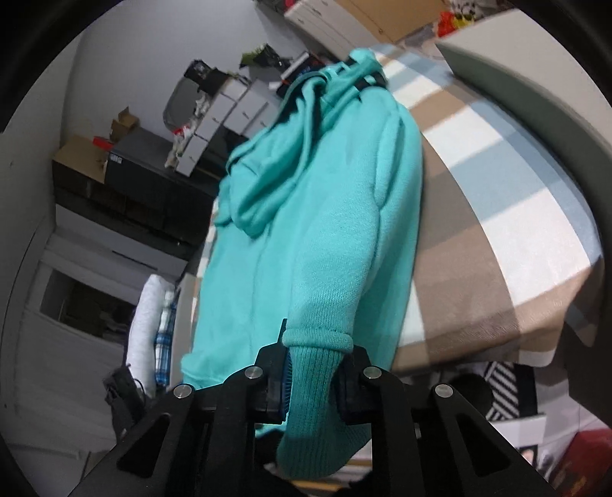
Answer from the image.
The depth at the point at (149, 361) is thirty-five centimetres.
The camera's distance to the point at (228, 81) comes out to one hundred eleven centimetres.
The distance from the point at (149, 361) to the point at (386, 400) is forty-seven centimetres.
Between the point at (269, 168) and the point at (243, 101), the distance is one hundred thirty-eight centimetres.
